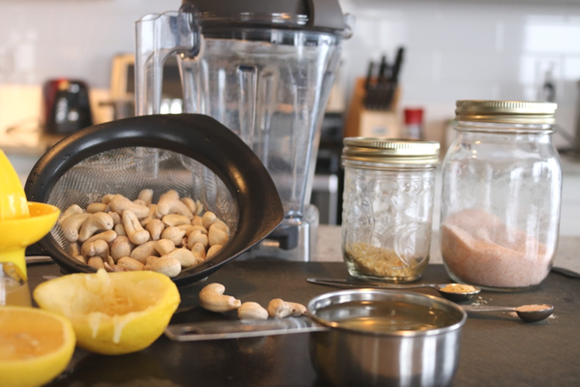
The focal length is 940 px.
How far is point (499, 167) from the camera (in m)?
0.680
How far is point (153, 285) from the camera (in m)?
0.547
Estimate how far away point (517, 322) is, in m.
0.608
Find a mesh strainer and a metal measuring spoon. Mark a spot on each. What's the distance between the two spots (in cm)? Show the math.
Mesh strainer: at (160, 170), depth ≈ 70.1 cm
Metal measuring spoon: at (448, 293), depth ≈ 65.1 cm
Gap across the image ≈ 22.3 cm
Depth gap = 70.1 - 65.1 = 5.0 cm
Total distance = sqrt(gap across the image^2 + depth gap^2) = sqrt(22.3^2 + 5.0^2) = 22.9 cm
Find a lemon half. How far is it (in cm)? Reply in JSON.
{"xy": [112, 308], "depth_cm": 54.7}
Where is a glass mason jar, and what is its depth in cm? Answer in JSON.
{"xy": [500, 195], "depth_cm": 68.0}
